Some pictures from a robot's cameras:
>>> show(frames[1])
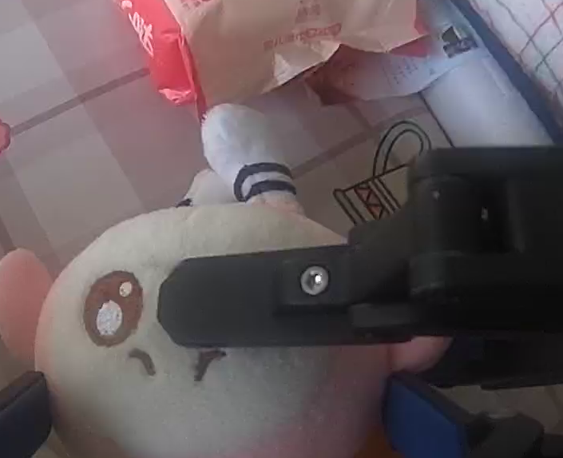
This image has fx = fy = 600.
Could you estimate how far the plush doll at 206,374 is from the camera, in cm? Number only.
11.9
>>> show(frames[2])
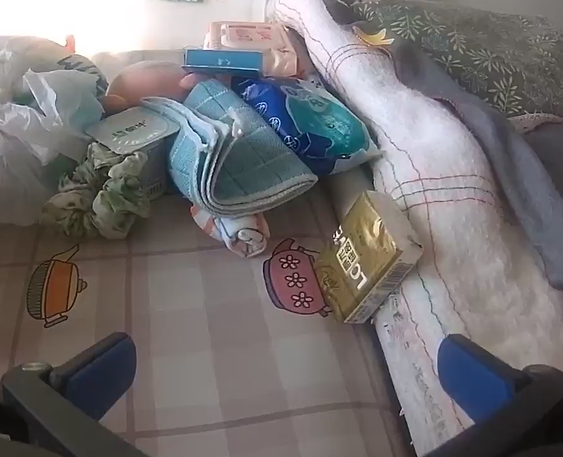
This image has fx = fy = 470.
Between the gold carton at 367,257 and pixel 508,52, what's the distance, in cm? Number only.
44.0
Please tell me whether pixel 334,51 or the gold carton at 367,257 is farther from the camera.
pixel 334,51
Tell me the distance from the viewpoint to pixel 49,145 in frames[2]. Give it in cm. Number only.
33.6
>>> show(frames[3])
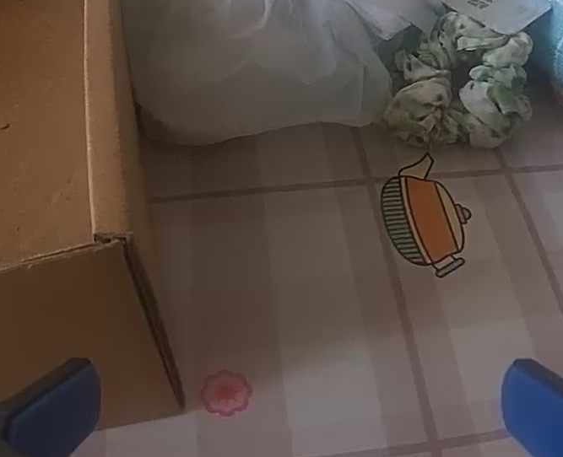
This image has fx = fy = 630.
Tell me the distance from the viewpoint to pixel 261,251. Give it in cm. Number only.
30.5
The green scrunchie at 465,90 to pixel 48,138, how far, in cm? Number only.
24.3
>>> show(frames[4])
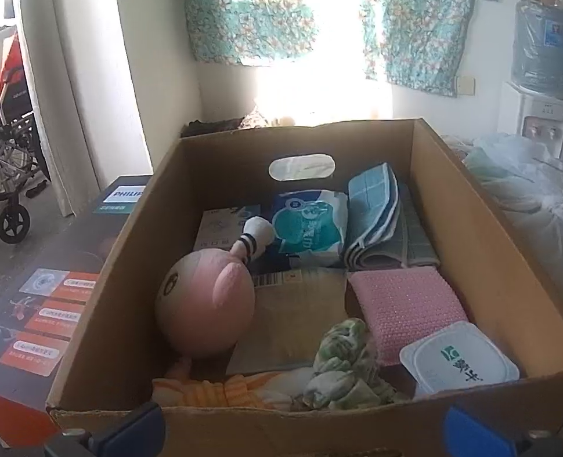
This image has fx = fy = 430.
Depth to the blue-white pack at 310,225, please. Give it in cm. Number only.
44.1
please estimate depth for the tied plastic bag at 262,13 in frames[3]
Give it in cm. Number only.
30.1
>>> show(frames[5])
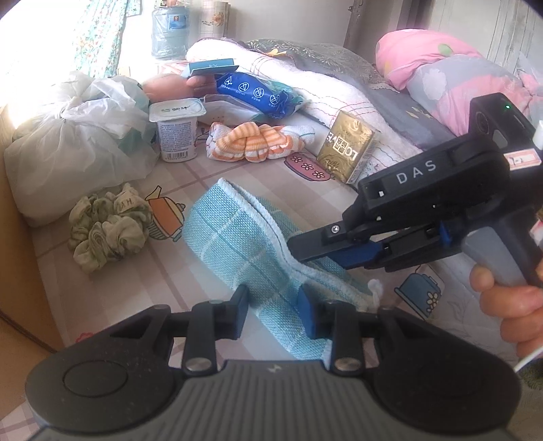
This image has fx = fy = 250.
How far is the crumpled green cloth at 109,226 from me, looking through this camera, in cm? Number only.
16.0
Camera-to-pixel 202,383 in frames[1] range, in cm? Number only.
11.9
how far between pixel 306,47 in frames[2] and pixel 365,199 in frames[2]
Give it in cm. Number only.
34.2
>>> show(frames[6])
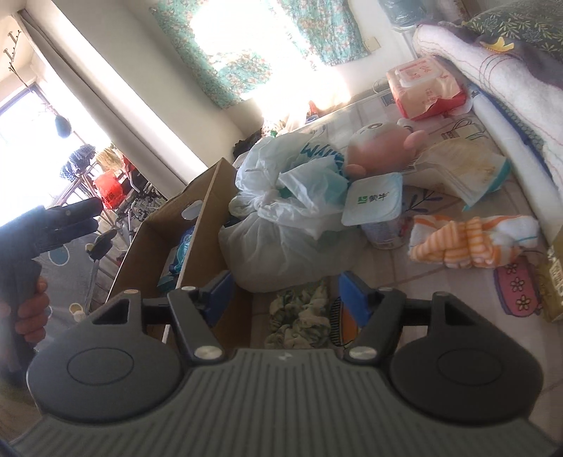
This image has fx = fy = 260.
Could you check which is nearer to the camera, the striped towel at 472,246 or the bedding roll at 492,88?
striped towel
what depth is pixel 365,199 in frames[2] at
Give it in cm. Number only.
30.3
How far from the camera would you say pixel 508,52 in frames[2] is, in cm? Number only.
55.1
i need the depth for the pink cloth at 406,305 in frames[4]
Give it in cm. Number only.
34.6
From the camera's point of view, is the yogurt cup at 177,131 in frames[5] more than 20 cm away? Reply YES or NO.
YES
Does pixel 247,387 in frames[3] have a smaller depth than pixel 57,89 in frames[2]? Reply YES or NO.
YES
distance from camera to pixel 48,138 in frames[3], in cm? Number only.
35.6
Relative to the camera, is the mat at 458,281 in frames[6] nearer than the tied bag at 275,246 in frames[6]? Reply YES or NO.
YES
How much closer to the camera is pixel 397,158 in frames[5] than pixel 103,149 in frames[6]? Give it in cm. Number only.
210.7
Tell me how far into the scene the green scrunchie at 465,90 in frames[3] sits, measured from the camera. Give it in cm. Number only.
33.2
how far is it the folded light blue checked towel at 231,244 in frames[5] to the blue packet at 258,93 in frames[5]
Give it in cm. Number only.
24.8
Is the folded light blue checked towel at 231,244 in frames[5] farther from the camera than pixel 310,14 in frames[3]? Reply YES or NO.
NO
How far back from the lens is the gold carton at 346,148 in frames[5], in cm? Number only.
27.4
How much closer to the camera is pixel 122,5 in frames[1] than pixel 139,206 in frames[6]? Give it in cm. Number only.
162.8
